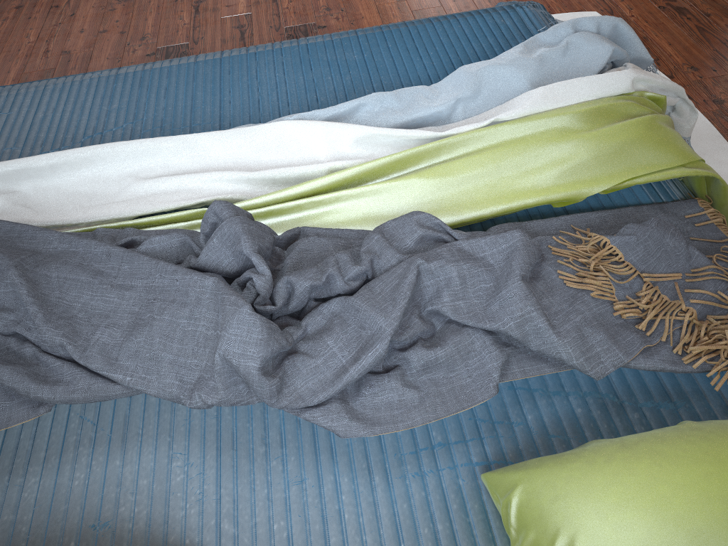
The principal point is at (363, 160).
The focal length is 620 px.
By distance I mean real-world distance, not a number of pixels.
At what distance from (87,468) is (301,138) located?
78cm

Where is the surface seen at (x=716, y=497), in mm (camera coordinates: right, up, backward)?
(420, -400, -737)

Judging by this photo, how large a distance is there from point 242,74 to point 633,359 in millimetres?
1279

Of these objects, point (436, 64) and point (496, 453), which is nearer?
point (496, 453)

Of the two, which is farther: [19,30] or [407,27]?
[19,30]

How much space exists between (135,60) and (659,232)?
6.80 feet

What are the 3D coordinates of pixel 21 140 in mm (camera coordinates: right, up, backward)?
(-925, 54, -1676)

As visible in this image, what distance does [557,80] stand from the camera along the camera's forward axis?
1598 mm

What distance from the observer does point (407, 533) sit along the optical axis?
0.90 m

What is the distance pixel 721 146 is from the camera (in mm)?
1835

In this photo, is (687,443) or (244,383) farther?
(244,383)

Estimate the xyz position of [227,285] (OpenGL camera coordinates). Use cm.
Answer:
(-22, -20, -101)

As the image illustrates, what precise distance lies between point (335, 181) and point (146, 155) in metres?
0.48

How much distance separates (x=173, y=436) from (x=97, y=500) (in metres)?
0.14

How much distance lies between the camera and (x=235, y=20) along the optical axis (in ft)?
8.80

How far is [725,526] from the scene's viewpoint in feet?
2.32

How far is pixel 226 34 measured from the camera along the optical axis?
260cm

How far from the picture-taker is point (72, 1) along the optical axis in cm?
294

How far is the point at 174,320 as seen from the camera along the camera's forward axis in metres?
1.02

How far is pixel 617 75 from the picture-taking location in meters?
1.48

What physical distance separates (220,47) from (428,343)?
182cm

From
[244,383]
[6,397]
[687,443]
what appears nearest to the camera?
[687,443]

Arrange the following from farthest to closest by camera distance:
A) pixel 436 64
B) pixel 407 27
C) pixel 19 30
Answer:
pixel 19 30
pixel 407 27
pixel 436 64
